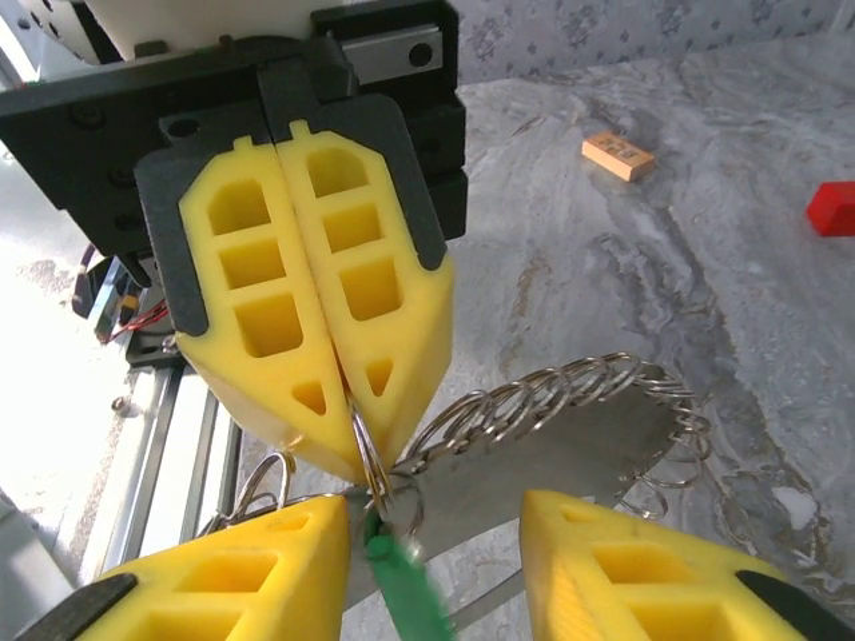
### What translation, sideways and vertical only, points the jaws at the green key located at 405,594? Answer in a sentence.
Go 0.2 inches to the left and 0.8 inches down.

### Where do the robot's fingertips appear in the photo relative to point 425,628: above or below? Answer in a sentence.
The robot's fingertips appear above point 425,628 in the photo.

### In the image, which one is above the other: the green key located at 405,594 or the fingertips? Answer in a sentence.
In the image, the fingertips are above the green key located at 405,594.

